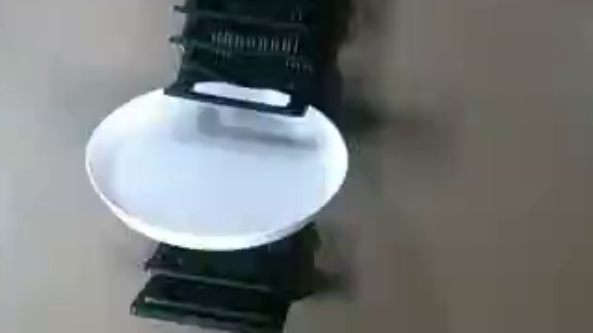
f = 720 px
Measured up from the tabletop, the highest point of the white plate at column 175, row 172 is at 16.1 cm.
